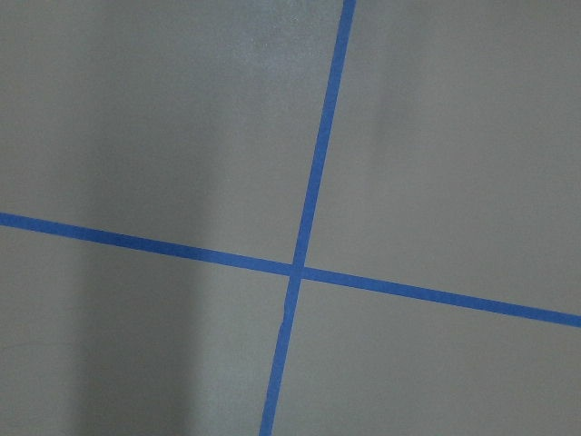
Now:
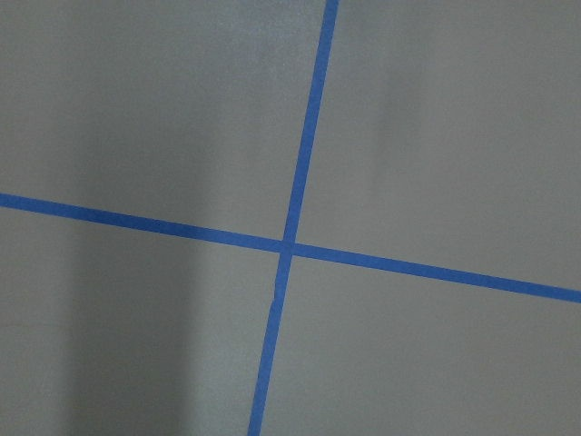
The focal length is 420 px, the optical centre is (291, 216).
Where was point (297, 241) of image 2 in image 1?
[306, 264]
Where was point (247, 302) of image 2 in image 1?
[257, 323]
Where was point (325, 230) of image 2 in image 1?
[333, 254]
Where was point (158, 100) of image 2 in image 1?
[175, 129]
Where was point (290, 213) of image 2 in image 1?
[300, 237]
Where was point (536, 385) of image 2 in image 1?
[534, 405]
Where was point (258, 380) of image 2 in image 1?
[266, 399]
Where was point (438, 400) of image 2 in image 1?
[439, 419]
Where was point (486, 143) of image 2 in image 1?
[487, 172]
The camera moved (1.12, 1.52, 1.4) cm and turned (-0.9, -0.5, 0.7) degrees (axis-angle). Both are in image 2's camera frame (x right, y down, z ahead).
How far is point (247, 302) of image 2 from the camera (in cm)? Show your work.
Match in image 1: (257, 323)
Lens distortion: small
With the camera's turn undone = (257, 323) rotated by (0.9, 0.5, -0.7) degrees = (262, 316)
Parallax in x = 262 - 247 = 15 px
Pixels from centre = 262 - 291 = -29 px
Depth = (focal length * move right - pixels from centre * move ahead) / parallax = (420 * 1.12 - (-29) * 1.4) / 15 = (470.4 - (-40.6)) / 15 = 511 / 15 = 34.1 cm
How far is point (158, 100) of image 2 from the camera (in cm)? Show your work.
Match in image 1: (175, 129)
Lens distortion: small
With the camera's turn undone = (175, 129) rotated by (0.9, 0.5, -0.7) degrees = (177, 124)
Parallax in y = 124 - 100 = 24 px
Pixels from centre = 124 - 216 = -92 px
Depth = (focal length * move down - pixels from centre * move ahead) / parallax = (420 * 1.52 - (-92) * 1.4) / 24 = (638.4 - (-128.8)) / 24 = 767.2 / 24 = 32.0 cm
